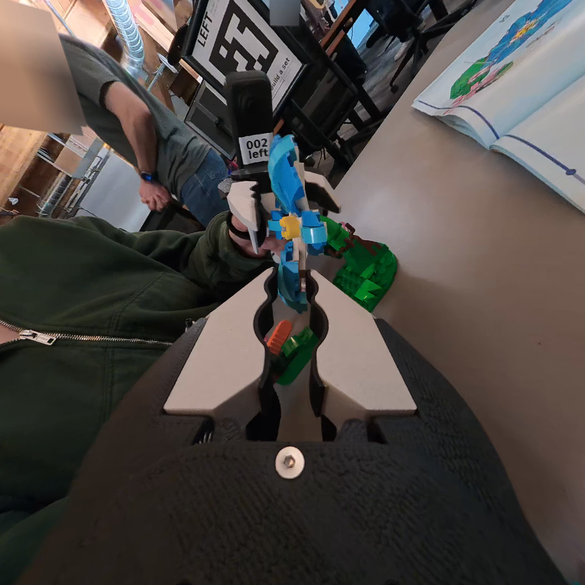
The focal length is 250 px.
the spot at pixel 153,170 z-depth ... 100.2 centimetres
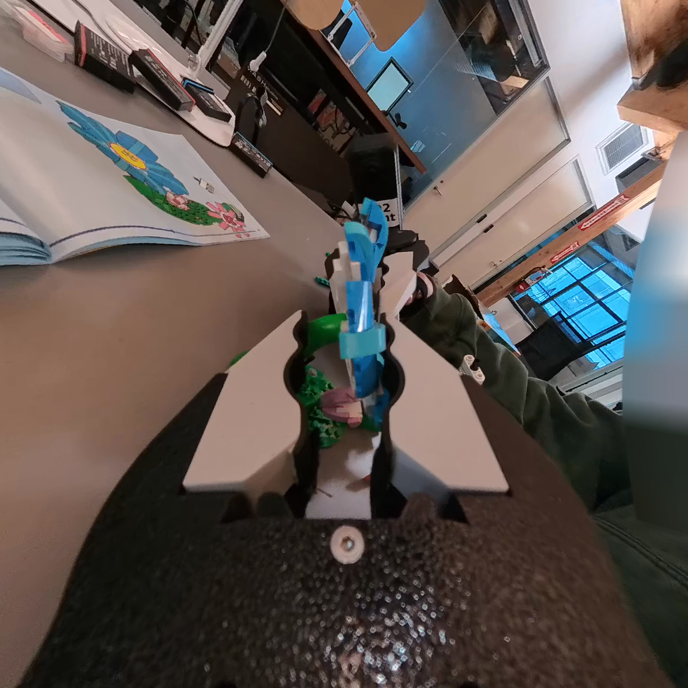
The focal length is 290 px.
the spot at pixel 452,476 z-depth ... 6.4 centimetres
